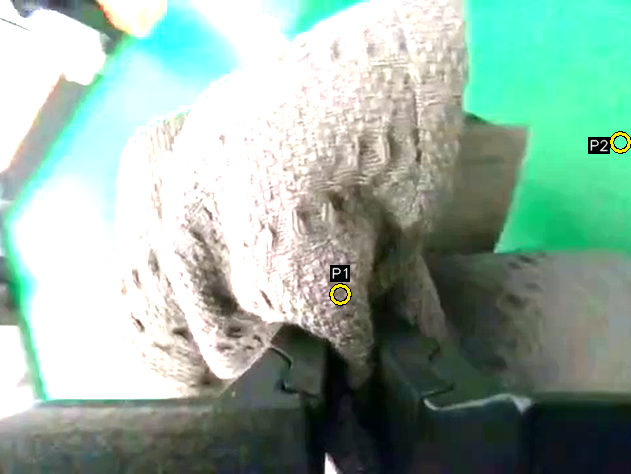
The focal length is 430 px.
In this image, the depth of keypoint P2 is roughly 22.1 centimetres.
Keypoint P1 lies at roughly 8.1 centimetres from the camera.
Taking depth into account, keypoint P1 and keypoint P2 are 21.3 centimetres apart.
